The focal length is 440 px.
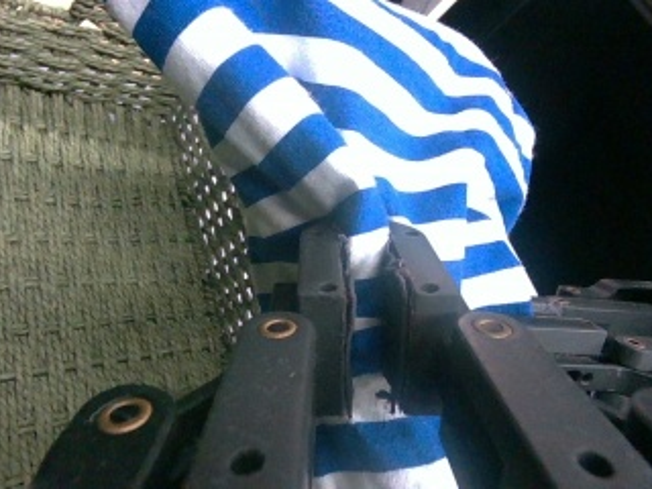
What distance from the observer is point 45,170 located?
25.9 cm

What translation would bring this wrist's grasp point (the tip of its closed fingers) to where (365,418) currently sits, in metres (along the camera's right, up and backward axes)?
(0.001, -0.030, 0.017)

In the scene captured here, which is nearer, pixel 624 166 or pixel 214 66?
pixel 214 66

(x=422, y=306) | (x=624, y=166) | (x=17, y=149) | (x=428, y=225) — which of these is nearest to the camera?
(x=422, y=306)

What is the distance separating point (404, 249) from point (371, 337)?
2.1 cm

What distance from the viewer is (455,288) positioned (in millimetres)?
81

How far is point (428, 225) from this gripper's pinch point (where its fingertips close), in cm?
2.9

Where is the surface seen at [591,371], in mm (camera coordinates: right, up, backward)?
(61, -29, -102)

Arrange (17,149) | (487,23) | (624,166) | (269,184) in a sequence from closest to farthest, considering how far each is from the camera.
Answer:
(269,184), (17,149), (624,166), (487,23)

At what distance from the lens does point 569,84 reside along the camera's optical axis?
4.153ft

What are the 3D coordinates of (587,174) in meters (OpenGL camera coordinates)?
(0.705, 0.189, -1.199)

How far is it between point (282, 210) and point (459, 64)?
100mm

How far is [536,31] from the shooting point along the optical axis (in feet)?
4.353

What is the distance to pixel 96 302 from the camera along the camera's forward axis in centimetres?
24.2

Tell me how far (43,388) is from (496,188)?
220 mm

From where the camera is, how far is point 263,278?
125 millimetres

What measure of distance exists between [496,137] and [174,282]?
207 millimetres

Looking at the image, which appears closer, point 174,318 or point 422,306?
point 422,306

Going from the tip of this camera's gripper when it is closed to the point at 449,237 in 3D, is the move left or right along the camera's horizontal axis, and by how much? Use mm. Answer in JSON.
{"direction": "right", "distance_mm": 28}

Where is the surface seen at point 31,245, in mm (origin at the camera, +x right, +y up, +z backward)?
(-159, -1, -234)

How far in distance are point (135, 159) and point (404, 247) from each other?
0.264m

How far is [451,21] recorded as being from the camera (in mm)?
1480

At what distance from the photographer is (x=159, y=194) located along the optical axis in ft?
0.997

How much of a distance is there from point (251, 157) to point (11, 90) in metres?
0.258

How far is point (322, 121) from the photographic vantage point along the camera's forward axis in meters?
0.096

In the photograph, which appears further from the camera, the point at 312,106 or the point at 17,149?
the point at 17,149

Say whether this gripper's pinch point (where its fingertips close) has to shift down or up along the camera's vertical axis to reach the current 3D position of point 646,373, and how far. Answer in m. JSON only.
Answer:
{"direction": "down", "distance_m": 0.023}
